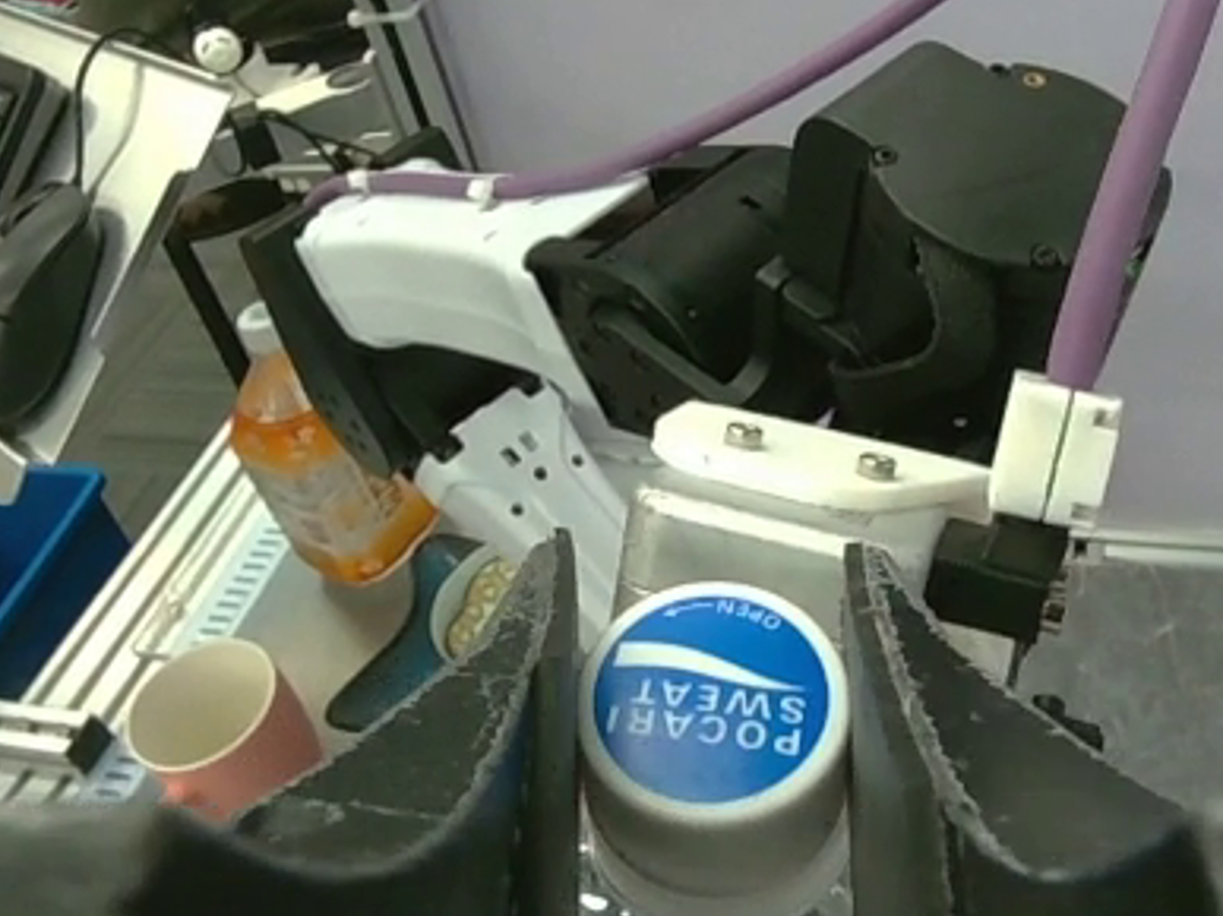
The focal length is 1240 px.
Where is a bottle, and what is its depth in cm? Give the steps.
Location: (352, 522)
Endpoints: (243, 386), (395, 567)
Size in pixels = √((395 − 243)² + (567 − 386)²) = 236 px
Real size ≈ 15.8 cm
Depth = focal length × real size ÷ size in pixels = 1240 × 15.8 ÷ 236 = 83.0 cm
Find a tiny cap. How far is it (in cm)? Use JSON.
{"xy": [709, 687], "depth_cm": 11.9}
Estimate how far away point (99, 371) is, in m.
0.50
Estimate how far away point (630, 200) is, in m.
0.34
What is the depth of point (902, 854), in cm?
8.0
